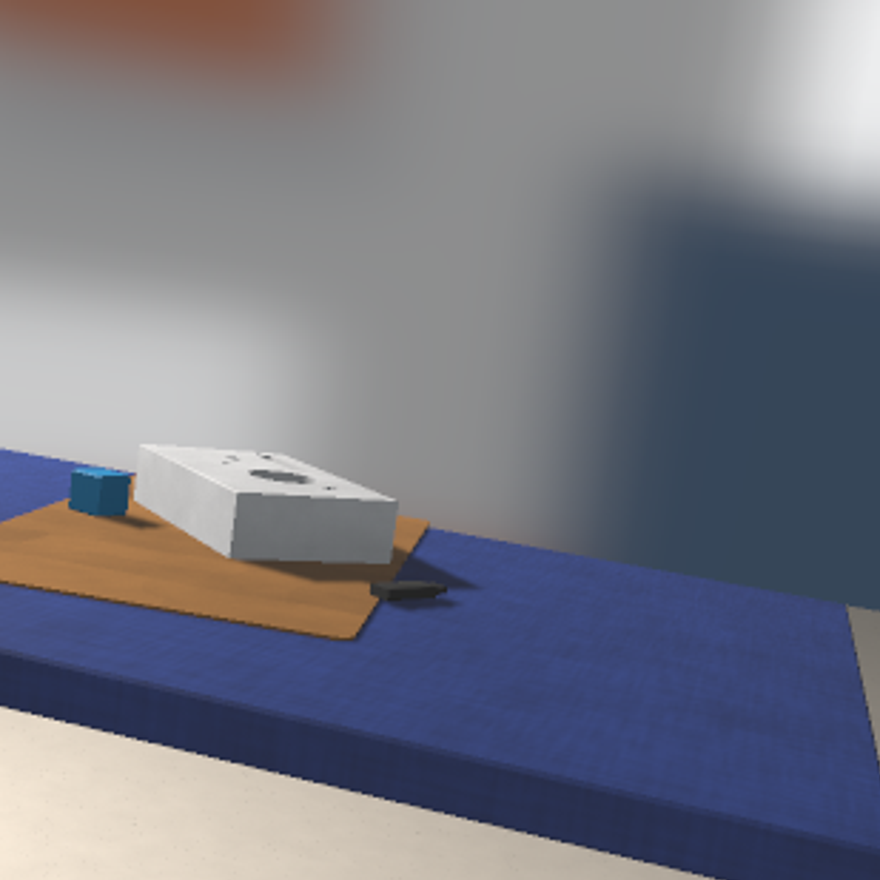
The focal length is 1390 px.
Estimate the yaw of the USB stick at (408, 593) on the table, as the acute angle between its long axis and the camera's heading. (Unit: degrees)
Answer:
44
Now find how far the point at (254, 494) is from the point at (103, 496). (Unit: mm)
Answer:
138
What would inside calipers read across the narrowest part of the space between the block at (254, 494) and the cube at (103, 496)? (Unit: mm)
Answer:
26
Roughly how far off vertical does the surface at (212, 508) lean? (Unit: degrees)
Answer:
0
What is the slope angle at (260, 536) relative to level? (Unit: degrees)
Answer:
90
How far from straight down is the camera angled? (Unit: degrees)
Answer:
84
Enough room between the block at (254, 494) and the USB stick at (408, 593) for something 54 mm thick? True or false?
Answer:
true
